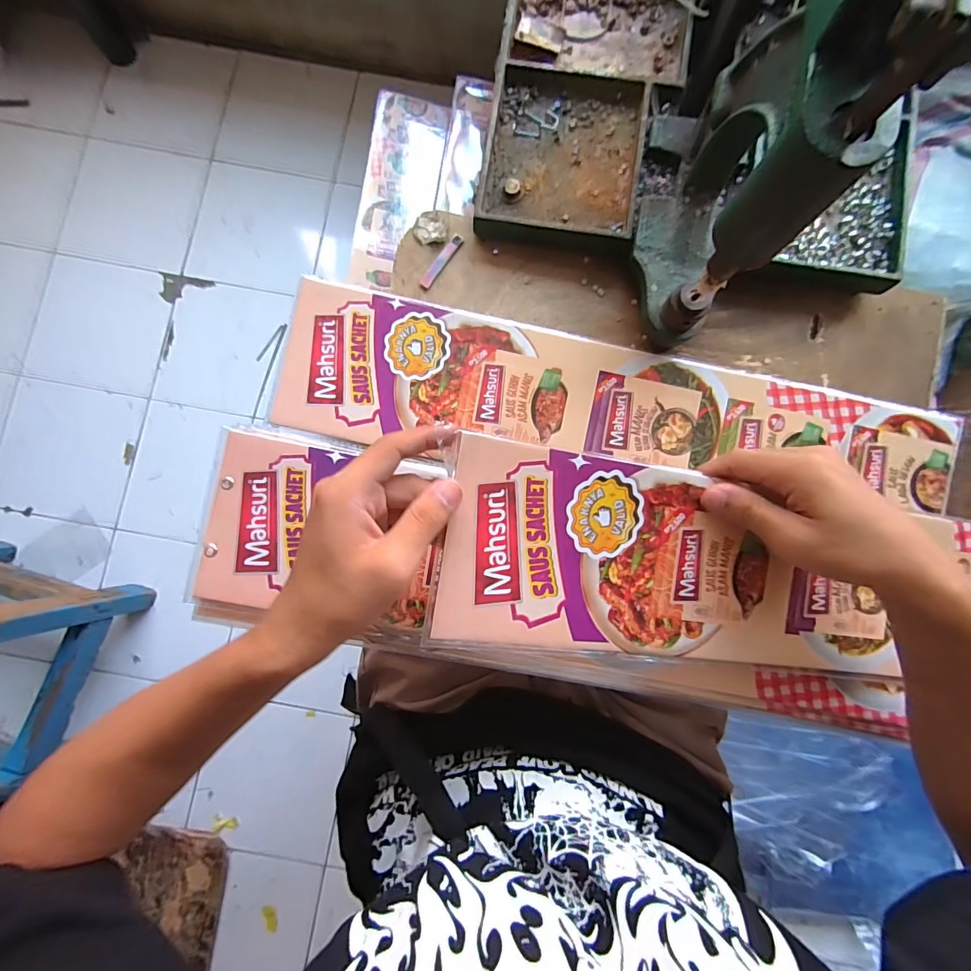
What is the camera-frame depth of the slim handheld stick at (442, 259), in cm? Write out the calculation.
Edge pixels: (460, 235), (420, 288)
Physical size across the view ≈ 5.7 cm
Size in pixels = sqrt((460 - 420)^2 + (288 - 235)^2) = 66 px
Focal length ≈ 450 px
Depth = focal length * physical size / size in pixels = 450 * 5.7 / 66 = 38.9 cm
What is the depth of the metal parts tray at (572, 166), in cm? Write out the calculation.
Edge pixels: (577, 74), (555, 239)
Physical size across the view ≈ 14.2 cm
Size in pixels = sqrt((577 - 555)^2 + (239 - 74)^2) = 166 px
Depth = focal length * physical size / size in pixels = 450 * 14.2 / 166 = 38.5 cm
